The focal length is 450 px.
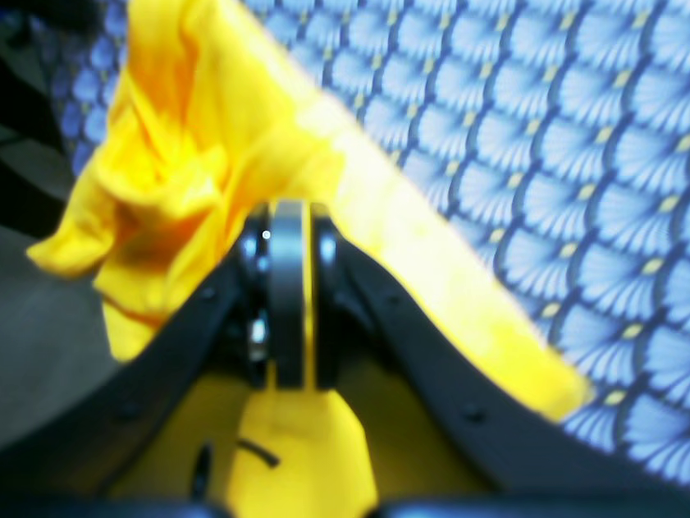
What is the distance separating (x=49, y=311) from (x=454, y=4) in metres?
1.349

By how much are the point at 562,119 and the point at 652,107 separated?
0.111 ft

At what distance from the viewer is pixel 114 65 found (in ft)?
0.934

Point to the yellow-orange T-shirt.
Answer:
(203, 147)

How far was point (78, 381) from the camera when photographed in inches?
44.50

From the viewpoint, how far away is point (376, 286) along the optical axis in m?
0.088

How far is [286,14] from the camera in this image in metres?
0.260

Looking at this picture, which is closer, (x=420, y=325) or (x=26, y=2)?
(x=420, y=325)

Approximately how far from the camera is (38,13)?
0.275 meters

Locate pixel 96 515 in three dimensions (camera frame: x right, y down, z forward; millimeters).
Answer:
(-21, 21, 35)

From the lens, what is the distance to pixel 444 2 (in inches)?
9.28

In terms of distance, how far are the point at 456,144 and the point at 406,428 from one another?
0.572ft

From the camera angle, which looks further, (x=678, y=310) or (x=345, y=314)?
(x=678, y=310)

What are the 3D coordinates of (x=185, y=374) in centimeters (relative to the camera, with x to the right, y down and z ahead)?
(-2.4, 1.7, 6.4)

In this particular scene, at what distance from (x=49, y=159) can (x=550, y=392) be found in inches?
56.33

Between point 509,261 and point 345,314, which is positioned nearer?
point 345,314

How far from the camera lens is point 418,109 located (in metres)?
0.227

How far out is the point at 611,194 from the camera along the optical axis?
7.73 inches
